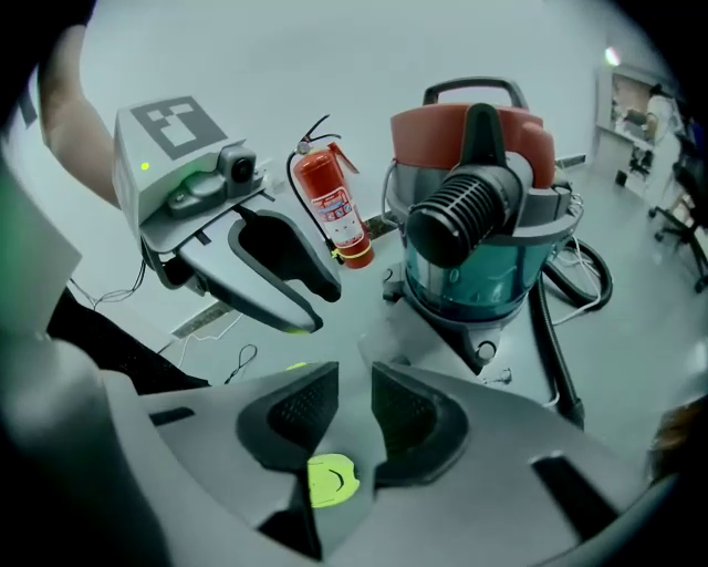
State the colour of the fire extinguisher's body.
The fire extinguisher's body is red.

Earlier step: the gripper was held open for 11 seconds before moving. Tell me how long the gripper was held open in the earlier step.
11 seconds

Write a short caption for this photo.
Two grippers near a vacuum cleaner and a fire extinguisher in a pale-walled room.

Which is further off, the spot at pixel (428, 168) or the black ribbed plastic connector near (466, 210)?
spot at pixel (428, 168)

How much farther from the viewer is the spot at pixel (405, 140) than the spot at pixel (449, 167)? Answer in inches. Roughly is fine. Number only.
1

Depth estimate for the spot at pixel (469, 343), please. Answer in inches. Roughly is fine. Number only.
11

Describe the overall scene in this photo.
A wide-angle wrist view shows gripper jaws in the foreground, with a second gripper device bearing a square black-and-white marker on the left. A canister vacuum cleaner with a clear tank stands on the right, and a fire extinguisher is on the floor near a pale wall. Part of a person's arm is at the left edge, and a work area with chairs is in the right background.

